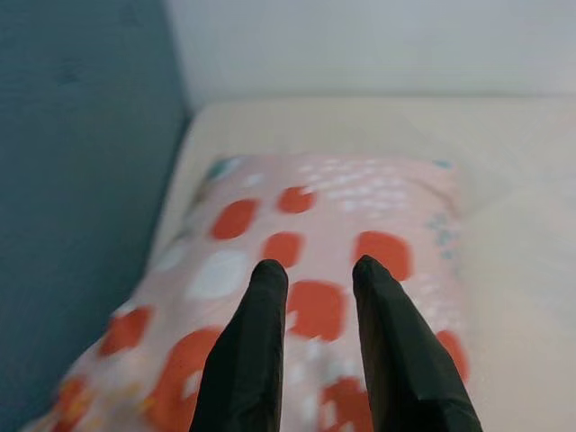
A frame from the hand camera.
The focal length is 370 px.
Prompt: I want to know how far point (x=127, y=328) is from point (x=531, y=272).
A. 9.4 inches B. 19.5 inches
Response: B.

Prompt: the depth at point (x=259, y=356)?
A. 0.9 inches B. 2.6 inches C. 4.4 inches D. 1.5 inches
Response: B.

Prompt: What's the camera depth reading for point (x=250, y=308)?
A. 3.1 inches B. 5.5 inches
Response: A.

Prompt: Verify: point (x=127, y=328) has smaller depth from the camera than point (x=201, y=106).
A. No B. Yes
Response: B.

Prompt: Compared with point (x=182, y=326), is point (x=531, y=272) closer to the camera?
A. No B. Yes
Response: A.

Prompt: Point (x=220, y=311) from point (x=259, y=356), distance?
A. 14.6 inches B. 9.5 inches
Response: B.

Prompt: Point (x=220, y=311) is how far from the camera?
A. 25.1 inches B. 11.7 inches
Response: B.

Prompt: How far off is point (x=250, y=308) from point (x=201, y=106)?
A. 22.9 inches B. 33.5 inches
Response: B.

